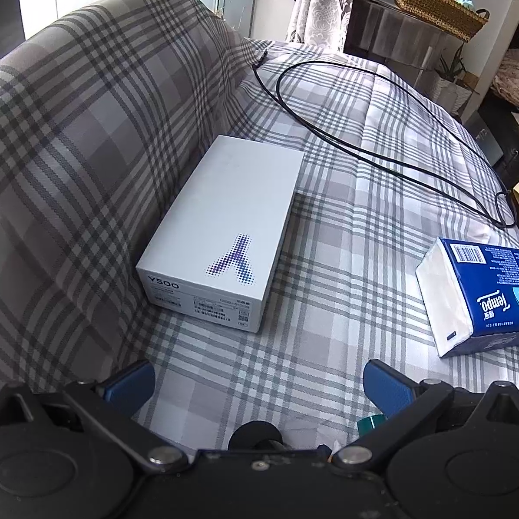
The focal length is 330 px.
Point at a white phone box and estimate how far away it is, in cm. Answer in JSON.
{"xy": [223, 232], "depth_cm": 23.7}
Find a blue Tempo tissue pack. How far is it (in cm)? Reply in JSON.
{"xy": [488, 297], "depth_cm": 23.0}
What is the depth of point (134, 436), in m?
0.07
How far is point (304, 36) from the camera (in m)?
0.73
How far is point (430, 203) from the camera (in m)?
0.37
